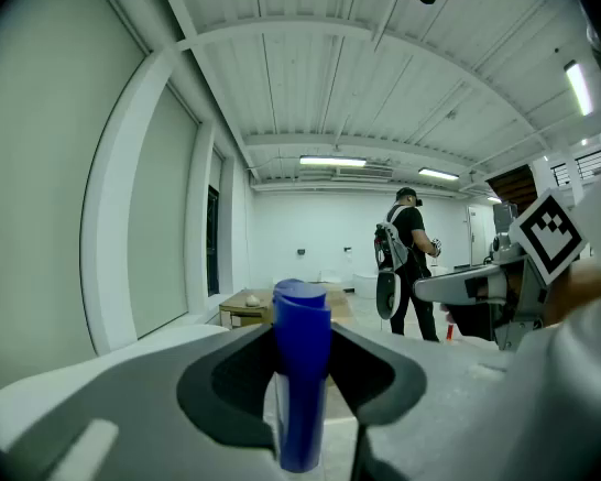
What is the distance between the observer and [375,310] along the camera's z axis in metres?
2.418

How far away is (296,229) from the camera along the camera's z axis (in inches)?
142.08

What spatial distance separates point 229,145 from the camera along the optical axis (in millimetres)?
2026

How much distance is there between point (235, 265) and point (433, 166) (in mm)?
4326

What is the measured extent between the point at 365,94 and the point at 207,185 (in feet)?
6.770

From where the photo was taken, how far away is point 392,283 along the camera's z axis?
131.5 cm

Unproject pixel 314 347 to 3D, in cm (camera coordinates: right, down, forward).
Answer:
(0.8, 6.1, 8.5)

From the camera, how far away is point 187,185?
4.687 feet

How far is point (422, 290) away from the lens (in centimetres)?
17.6

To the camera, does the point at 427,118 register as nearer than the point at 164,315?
No

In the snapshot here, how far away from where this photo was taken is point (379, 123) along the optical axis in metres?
1.980

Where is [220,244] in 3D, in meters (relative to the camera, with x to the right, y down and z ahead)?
(-1.116, 0.061, 2.182)

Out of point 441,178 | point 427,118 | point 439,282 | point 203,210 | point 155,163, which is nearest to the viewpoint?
point 439,282

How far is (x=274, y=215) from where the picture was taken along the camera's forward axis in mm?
3595

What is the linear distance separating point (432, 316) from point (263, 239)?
3.135 metres

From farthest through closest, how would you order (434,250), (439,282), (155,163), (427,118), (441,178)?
(441,178) > (427,118) > (434,250) > (155,163) > (439,282)

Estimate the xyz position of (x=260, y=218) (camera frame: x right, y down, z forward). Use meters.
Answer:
(-0.879, -0.485, 3.555)

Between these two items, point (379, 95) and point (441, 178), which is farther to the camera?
point (441, 178)

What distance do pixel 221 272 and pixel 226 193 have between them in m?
1.143

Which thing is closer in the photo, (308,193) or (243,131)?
(243,131)

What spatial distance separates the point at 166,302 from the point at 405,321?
8.881 ft

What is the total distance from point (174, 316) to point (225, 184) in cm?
185.6

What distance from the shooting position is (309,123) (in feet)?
6.779
